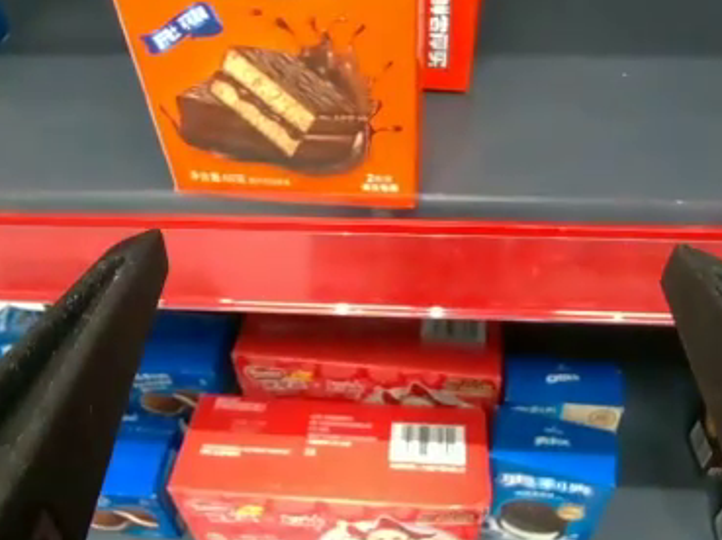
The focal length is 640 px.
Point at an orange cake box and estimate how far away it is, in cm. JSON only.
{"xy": [274, 20], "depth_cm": 21.2}
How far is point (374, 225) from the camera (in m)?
0.263
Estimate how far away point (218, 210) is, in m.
0.270
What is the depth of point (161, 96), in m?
0.241
